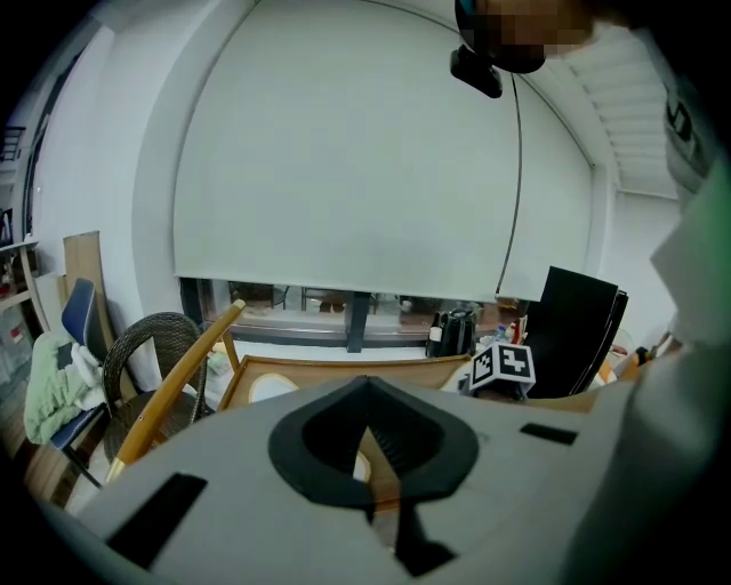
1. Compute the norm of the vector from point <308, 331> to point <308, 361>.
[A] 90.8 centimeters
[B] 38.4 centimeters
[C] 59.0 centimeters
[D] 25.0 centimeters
C
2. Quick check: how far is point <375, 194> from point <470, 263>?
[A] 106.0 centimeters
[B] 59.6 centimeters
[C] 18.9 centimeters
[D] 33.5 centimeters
B
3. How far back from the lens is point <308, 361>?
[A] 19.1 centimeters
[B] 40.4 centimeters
B
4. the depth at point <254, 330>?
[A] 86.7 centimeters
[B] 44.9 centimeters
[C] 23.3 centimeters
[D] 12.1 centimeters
A
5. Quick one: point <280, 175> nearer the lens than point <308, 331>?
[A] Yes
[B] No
A
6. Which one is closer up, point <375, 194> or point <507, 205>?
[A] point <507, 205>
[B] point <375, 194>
B
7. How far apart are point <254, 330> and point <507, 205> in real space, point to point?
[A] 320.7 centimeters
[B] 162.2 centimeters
B
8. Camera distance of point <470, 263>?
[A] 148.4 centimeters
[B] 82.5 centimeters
B
